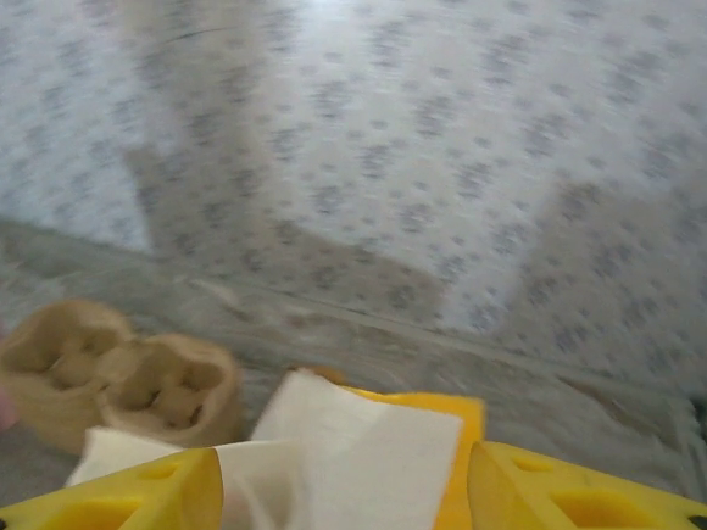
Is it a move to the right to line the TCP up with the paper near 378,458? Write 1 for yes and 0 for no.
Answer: 1
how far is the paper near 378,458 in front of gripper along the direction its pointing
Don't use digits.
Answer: Eleven inches
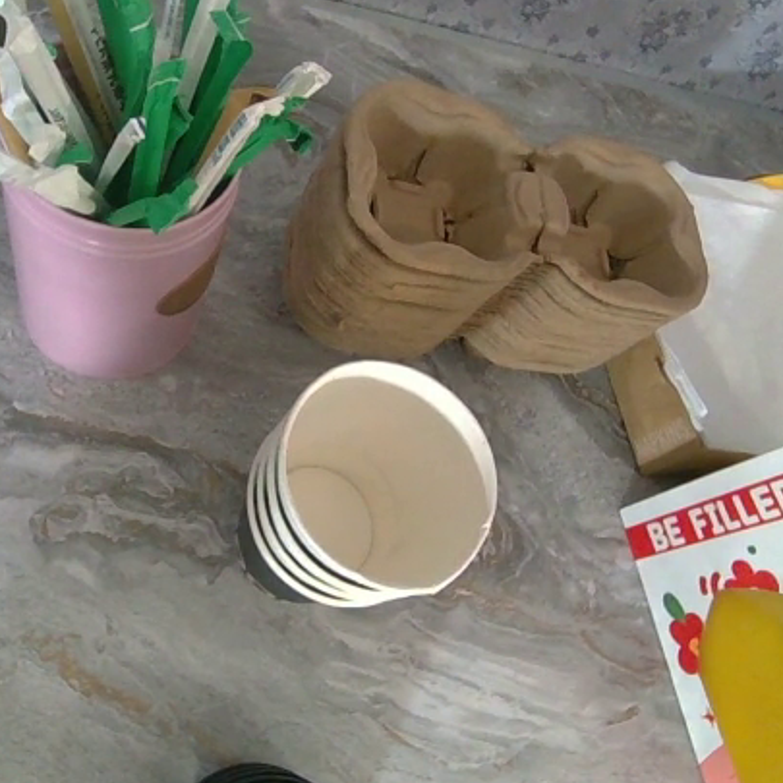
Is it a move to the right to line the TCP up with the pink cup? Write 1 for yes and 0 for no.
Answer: 0
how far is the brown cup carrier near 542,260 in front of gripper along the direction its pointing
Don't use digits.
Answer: Twelve inches
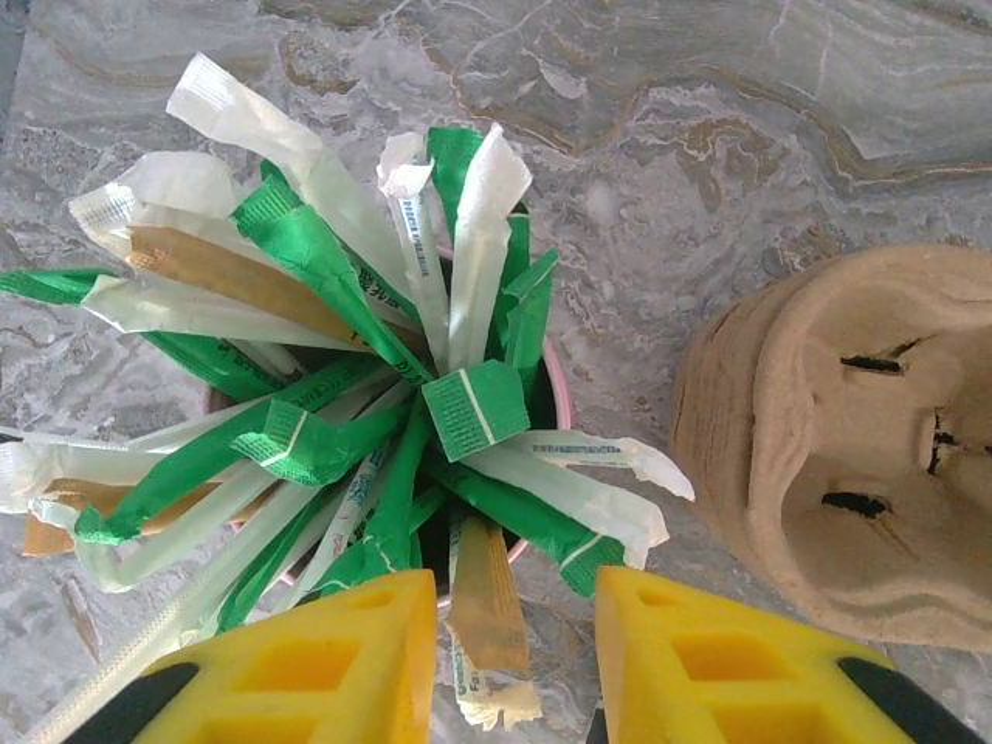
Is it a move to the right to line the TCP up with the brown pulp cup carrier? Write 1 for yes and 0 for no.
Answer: 1
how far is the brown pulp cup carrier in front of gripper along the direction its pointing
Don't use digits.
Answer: Four inches
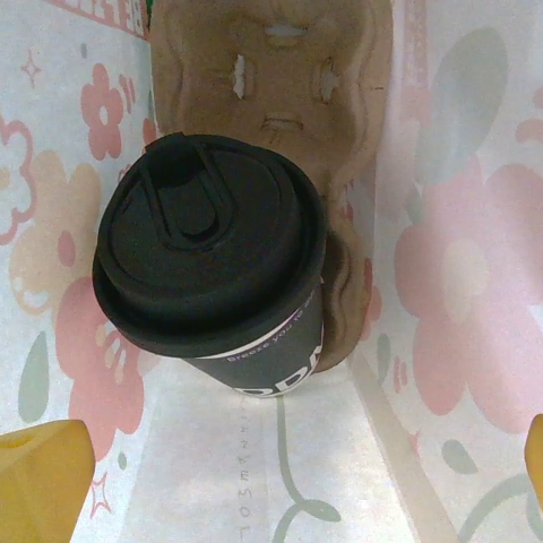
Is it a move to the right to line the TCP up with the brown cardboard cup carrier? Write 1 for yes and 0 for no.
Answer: 0
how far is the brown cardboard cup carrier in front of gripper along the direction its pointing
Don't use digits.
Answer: Eight inches
